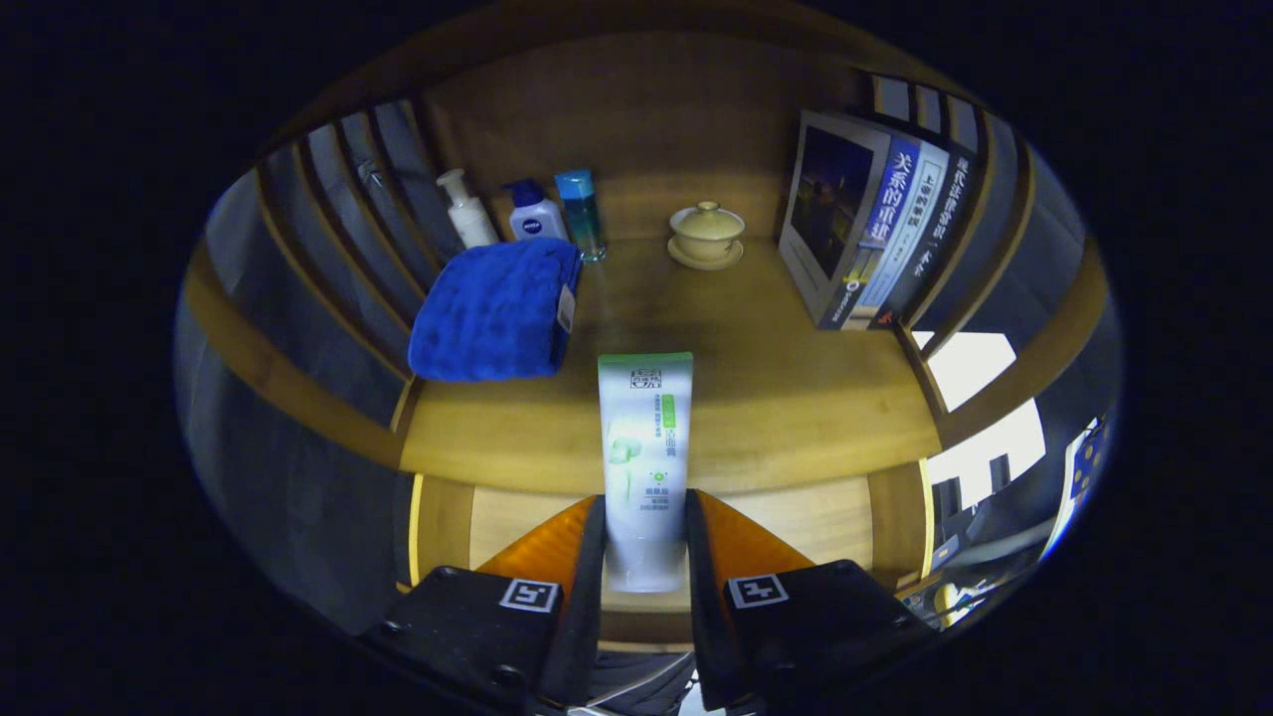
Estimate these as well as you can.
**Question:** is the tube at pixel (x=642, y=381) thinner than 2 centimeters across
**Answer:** no

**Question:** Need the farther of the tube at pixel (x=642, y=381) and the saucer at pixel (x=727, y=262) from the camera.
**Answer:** the saucer

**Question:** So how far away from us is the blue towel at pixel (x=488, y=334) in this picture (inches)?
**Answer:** 11.2 inches

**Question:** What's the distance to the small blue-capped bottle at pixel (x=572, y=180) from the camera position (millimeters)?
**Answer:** 299 millimeters

